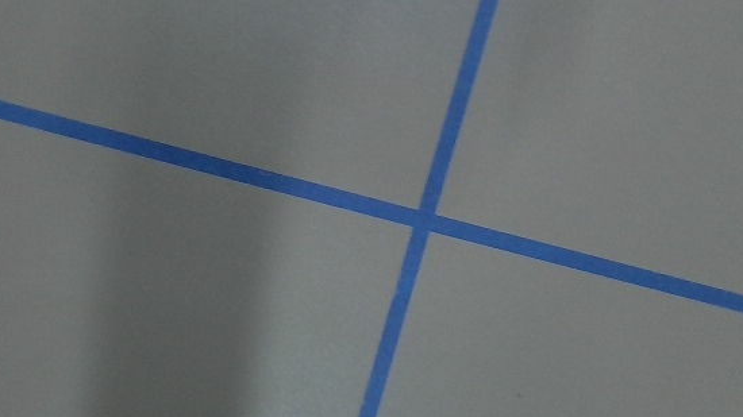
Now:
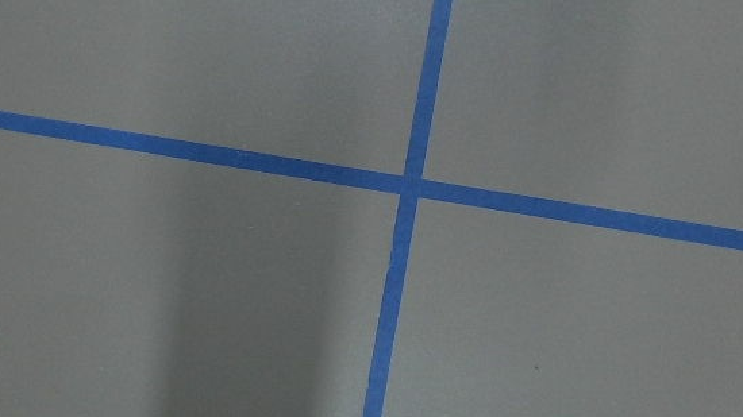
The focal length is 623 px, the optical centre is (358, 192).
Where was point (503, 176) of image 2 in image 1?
[509, 219]
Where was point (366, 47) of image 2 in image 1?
[397, 83]
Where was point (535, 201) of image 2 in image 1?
[535, 245]
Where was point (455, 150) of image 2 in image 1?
[469, 191]
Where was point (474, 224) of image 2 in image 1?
[478, 261]
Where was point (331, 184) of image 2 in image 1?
[350, 211]
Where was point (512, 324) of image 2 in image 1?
[501, 354]
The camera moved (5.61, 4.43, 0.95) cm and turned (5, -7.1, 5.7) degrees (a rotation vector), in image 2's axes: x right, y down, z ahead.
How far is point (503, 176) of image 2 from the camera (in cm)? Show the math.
Match in image 1: (509, 219)
Lens distortion: small
Without the rotation = (509, 219) rotated by (-5, 7.1, -5.7) degrees = (600, 256)
Disparity in x = 600 − 503 = 97 px
Pixels from centre = 600 − 358 = 242 px
Depth = (focal length × move right − pixels from centre × move ahead) / disparity = (623 × 5.61 − 242 × 0.95) / 97 = (3495.03 − 229.9) / 97 = 3265.13 / 97 = 33.7 cm
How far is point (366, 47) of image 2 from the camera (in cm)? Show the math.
Match in image 1: (397, 83)
Lens distortion: small
Without the rotation = (397, 83) rotated by (-5, 7.1, -5.7) degrees = (466, 130)
Disparity in x = 466 − 366 = 100 px
Pixels from centre = 466 − 358 = 108 px
Depth = (focal length × move right − pixels from centre × move ahead) / disparity = (623 × 5.61 − 108 × 0.95) / 100 = (3495.03 − 102.6) / 100 = 3392.43 / 100 = 33.9 cm
